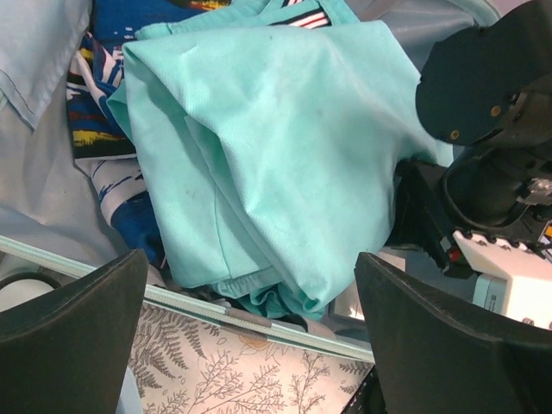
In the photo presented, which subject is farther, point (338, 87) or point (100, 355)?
point (338, 87)

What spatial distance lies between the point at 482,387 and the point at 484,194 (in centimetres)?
21.0

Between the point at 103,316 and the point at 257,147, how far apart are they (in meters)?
0.16

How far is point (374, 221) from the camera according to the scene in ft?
0.95

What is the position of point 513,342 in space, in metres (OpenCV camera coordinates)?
(0.038, 0.022, 0.061)

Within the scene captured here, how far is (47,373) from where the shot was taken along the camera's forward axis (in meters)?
0.07

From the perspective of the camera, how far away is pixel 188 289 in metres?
0.26

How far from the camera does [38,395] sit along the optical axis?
7.2cm

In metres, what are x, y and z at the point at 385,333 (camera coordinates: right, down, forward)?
(0.034, 0.039, 0.115)

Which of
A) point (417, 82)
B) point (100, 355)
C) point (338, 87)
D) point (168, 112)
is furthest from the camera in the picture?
point (417, 82)

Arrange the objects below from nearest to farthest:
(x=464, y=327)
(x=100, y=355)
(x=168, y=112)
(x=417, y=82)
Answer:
(x=464, y=327), (x=100, y=355), (x=168, y=112), (x=417, y=82)

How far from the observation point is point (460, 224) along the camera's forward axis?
26.1 cm

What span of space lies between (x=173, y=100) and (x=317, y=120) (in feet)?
0.34

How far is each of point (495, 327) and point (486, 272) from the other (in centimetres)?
17.4

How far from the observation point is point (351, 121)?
0.930 ft

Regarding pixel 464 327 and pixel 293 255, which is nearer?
pixel 464 327

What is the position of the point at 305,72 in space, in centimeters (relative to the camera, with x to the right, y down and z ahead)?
(2.1, -9.7, 26.8)

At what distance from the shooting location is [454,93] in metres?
0.19

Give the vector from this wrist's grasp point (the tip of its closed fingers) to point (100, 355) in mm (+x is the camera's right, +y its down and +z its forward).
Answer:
(-40, 22, -47)

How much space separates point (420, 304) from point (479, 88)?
13.7cm

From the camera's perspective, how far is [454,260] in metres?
0.26

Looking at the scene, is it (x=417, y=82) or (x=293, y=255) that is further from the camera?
(x=417, y=82)

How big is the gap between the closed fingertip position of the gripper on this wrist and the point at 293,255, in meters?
0.10

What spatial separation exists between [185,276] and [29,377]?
18.5cm

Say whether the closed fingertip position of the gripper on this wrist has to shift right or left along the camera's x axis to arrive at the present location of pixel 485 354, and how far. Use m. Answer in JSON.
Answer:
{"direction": "right", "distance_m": 0.047}

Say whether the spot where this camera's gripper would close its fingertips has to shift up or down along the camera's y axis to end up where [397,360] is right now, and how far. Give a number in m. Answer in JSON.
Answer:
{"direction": "down", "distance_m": 0.024}

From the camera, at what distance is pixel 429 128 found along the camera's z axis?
0.21 m
